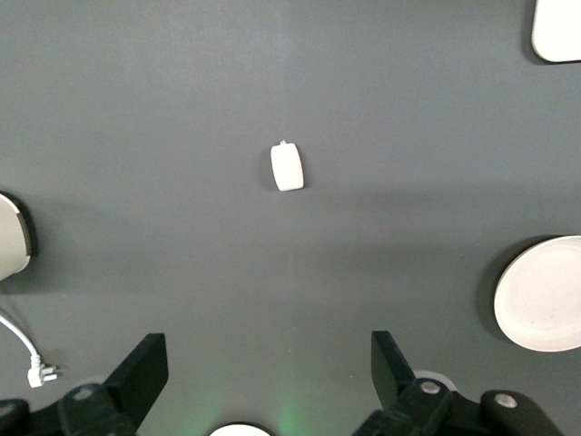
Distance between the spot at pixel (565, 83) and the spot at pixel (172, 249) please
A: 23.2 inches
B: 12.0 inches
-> A
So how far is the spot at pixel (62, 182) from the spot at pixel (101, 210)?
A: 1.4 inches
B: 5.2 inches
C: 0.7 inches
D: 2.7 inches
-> D
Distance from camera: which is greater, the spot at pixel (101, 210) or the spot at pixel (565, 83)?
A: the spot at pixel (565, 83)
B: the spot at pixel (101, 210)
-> B
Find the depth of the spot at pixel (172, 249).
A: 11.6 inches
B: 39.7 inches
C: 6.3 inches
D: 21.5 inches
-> D
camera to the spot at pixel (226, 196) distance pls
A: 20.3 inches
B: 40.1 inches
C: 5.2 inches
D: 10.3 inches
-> A
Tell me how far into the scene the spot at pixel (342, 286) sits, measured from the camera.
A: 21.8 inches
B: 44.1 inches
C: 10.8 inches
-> A
